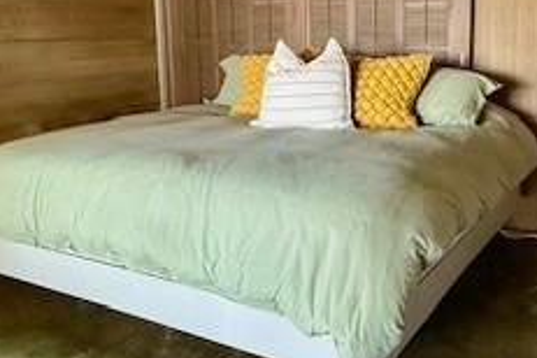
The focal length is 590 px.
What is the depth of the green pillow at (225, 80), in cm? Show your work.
Edges: (234, 53), (222, 107)
Physical size ≈ 31.7 cm
Apparent size = √((234 - 222)² + (107 - 53)²) = 55 px
Depth = focal length × physical size / apparent size = 590 × 31.7 / 55 = 340.1 cm
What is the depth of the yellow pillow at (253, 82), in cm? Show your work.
Edges: (256, 53), (244, 117)
Physical size ≈ 33.8 cm
Apparent size = √((256 - 244)² + (117 - 53)²) = 65 px
Depth = focal length × physical size / apparent size = 590 × 33.8 / 65 = 306.8 cm
